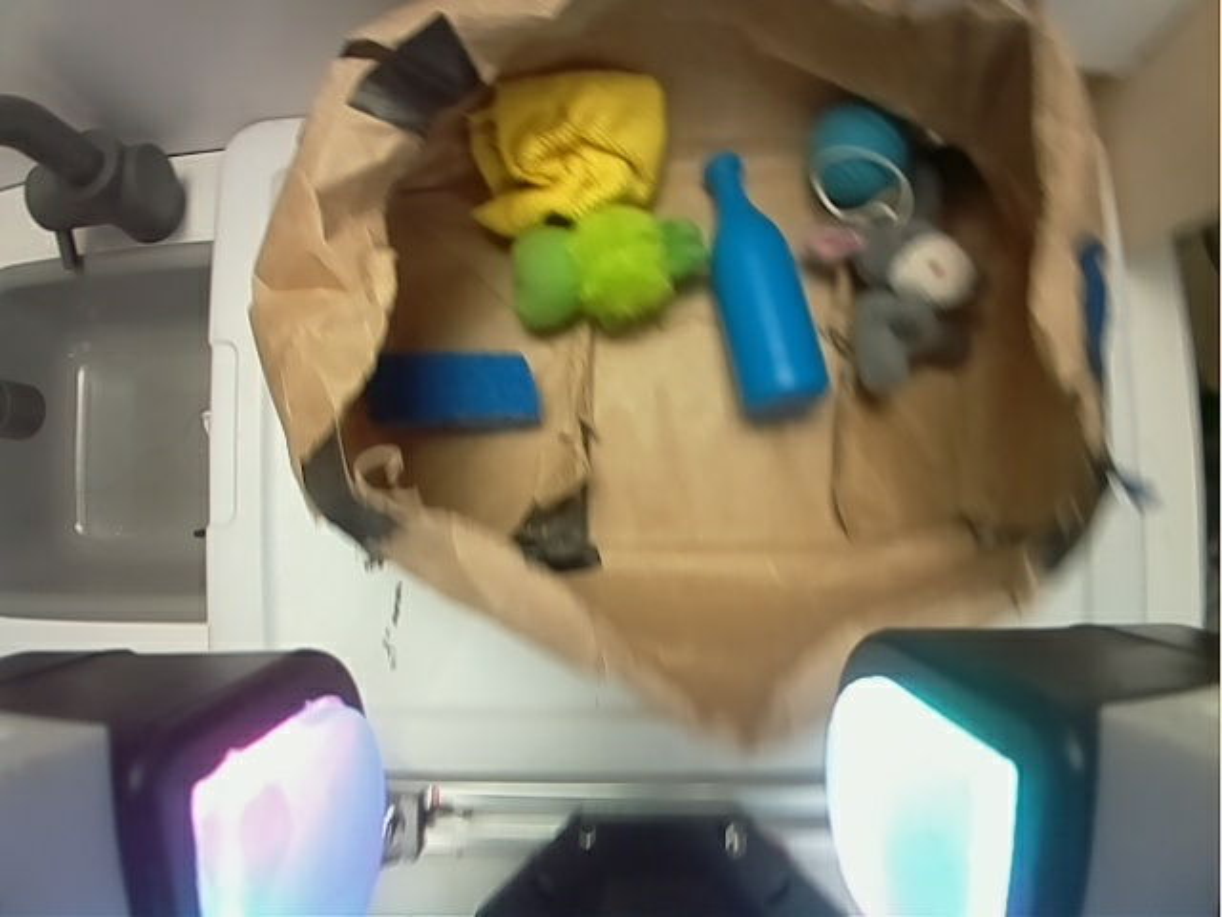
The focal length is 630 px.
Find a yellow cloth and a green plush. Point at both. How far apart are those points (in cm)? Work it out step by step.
Yellow cloth: pixel (566, 144), depth: about 23.2 cm
Green plush: pixel (608, 268), depth: about 23.1 cm
Difference across the image: about 5.0 cm
Depth difference = 23.2 - 23.1 = 0.1 cm
Straight-line distance = sqrt(difference across the image^2 + depth difference^2) = sqrt(5.0^2 + 0.1^2) = 5.0 cm
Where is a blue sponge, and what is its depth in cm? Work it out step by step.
Location: (417, 390)
Edge pixels: (452, 354), (452, 428)
Size in the image = 428 - 354 = 74 px
Real size: about 3.0 cm
Distance from the camera = focal length * real size / size in the image = 630 * 3.0 / 74 = 25.5 cm
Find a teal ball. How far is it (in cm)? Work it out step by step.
Location: (860, 125)
Edge pixels: (860, 104), (860, 205)
Size in the image = 205 - 104 = 101 px
Real size: about 3.8 cm
Distance from the camera = focal length * real size / size in the image = 630 * 3.8 / 101 = 23.7 cm
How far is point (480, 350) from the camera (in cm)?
26.8
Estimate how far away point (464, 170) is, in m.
0.270
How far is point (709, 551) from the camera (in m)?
0.257
